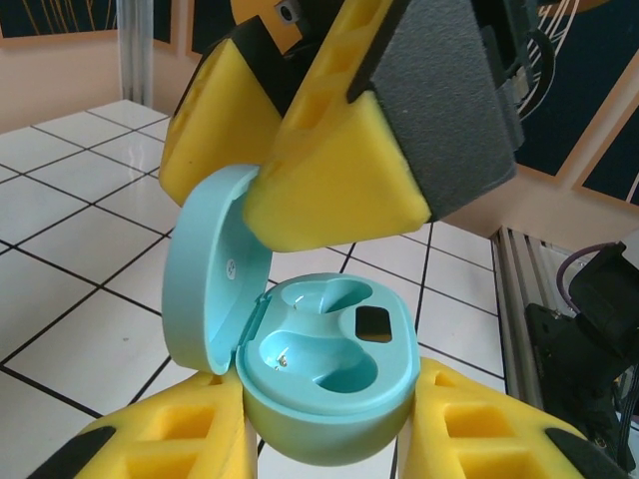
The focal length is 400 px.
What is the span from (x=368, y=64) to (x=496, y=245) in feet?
2.142

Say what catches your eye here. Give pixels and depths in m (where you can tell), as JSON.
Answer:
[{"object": "light-blue charging case", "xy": [324, 374], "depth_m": 0.083}, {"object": "lid", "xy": [215, 270]}, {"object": "metal rail", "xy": [519, 299], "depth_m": 0.523}]

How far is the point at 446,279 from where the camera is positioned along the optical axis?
521 millimetres

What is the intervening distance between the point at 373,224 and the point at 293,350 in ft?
0.108

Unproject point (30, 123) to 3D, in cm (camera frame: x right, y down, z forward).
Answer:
(-43.1, -17.8, 58.7)

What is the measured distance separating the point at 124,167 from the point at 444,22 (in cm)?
55.4

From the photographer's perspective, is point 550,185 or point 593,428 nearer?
point 593,428

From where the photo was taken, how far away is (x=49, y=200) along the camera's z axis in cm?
45.0

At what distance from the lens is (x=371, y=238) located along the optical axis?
0.296ft

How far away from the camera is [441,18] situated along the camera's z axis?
0.250 ft

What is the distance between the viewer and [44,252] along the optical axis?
0.386m

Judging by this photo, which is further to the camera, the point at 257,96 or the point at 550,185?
the point at 550,185

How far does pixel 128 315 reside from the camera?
35.2cm

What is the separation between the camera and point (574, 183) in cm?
62.5

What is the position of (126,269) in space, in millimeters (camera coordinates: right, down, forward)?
(-192, 28, 395)

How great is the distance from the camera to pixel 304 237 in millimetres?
91

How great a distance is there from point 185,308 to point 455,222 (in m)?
0.704

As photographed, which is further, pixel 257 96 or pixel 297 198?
pixel 257 96
